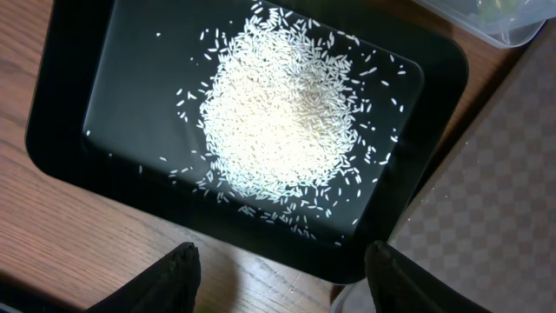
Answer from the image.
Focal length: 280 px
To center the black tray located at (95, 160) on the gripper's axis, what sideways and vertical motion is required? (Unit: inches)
left by 6.2 and down by 1.4
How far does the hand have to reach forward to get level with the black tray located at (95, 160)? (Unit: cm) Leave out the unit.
14.2
